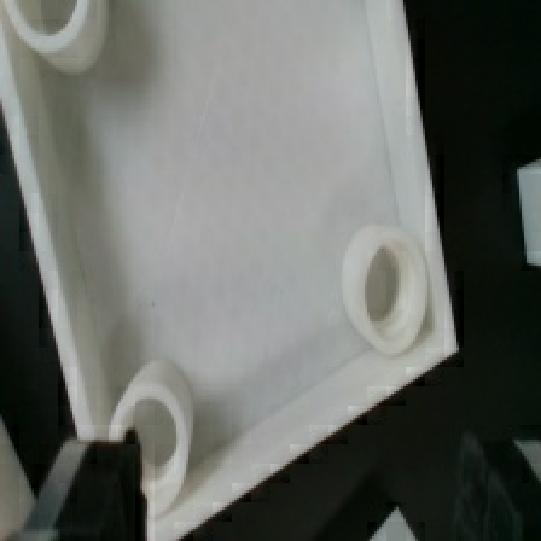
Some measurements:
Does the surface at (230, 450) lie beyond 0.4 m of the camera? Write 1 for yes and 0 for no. 0
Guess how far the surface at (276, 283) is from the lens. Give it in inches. Approximately 7.5 in.
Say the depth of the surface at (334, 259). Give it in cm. Approximately 19.4 cm.
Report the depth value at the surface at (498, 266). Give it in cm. Approximately 20.9 cm.
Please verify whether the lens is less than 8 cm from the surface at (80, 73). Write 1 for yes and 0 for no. 0
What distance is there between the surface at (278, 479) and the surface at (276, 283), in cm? Approximately 5.7 cm.
